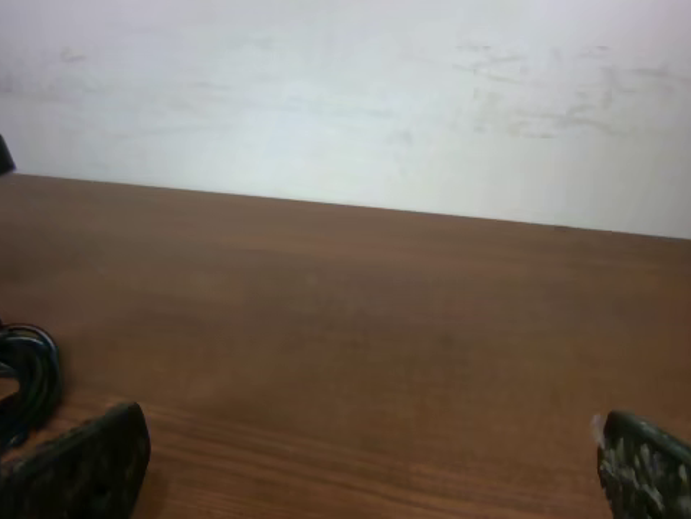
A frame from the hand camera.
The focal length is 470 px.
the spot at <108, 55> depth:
635 mm
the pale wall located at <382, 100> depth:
575 mm
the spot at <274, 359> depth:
376 mm
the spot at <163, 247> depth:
544 mm
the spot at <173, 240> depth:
559 mm
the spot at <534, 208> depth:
592 mm
